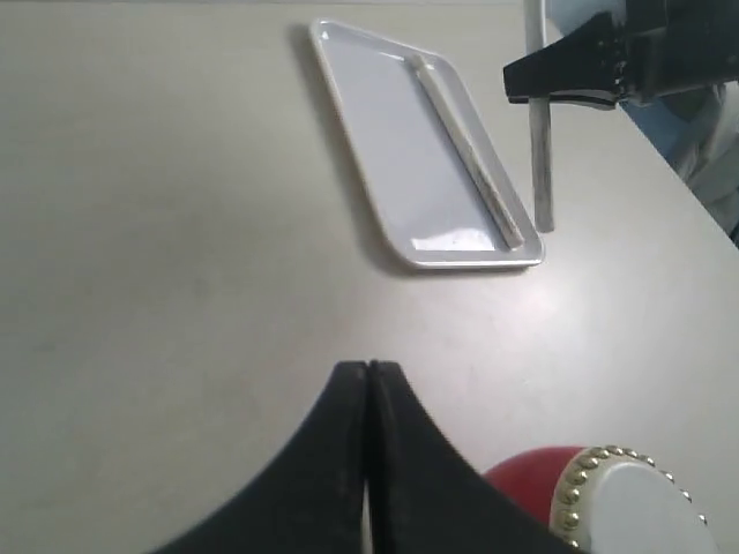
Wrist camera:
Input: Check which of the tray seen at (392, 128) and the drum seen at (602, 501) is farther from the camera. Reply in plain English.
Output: The tray is further away.
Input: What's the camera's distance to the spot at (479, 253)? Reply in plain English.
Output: It's 48.6 cm away.
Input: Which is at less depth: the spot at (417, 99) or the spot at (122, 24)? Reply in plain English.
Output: The spot at (122, 24) sits closer.
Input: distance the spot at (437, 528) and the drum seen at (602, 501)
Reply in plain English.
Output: roughly 23.4 cm
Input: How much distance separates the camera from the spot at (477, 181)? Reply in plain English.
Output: It's about 53.6 cm away.
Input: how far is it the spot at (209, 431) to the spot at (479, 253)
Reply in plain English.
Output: The distance is about 27.9 cm.
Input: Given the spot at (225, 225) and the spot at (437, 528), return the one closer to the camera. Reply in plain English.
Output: The spot at (437, 528), it seems.
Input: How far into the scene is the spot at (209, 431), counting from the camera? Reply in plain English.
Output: I'd estimate 28.9 cm.
